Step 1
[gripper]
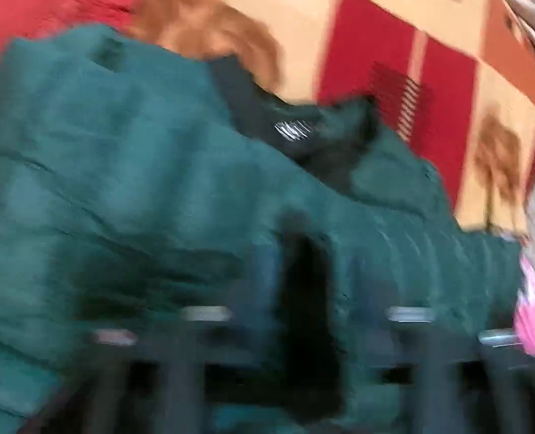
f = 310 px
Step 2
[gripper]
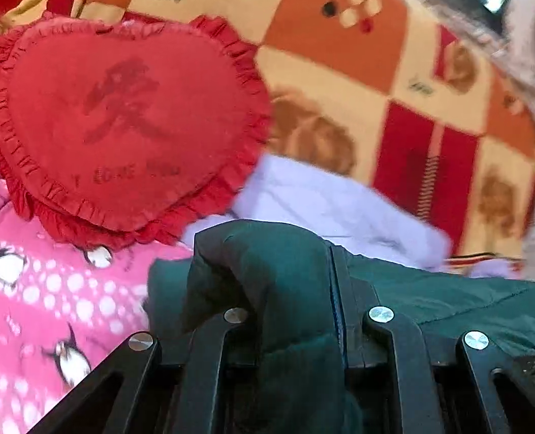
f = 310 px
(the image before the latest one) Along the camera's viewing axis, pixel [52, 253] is 0.119 m out.
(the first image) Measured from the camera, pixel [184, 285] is 0.151 m away.
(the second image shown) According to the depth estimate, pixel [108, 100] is 0.325 m from the camera.
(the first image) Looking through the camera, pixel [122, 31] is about 0.225 m away.
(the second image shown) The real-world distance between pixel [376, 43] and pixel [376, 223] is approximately 0.337 m.
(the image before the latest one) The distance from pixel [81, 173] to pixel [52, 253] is 0.040 m.
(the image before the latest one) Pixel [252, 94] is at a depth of 0.232 m.
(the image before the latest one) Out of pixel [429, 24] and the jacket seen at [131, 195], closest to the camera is the jacket seen at [131, 195].
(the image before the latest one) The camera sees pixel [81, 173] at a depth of 0.130 m.
